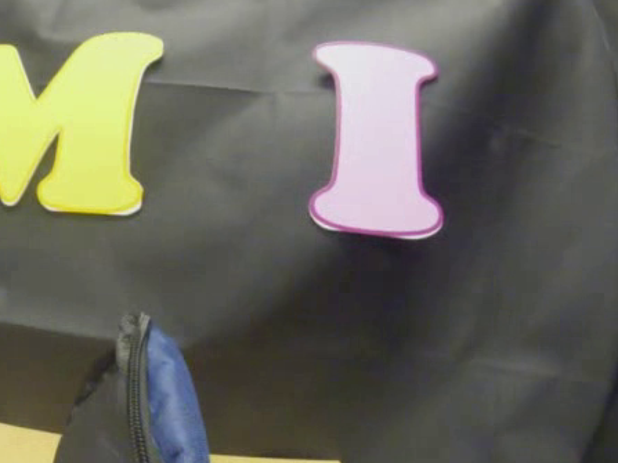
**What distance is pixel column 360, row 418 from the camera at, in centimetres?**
Depth: 56.6 centimetres.

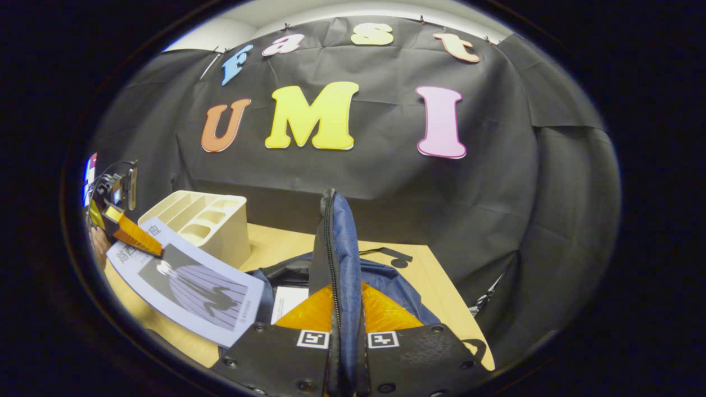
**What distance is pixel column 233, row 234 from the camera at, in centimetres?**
Depth: 36.8 centimetres.

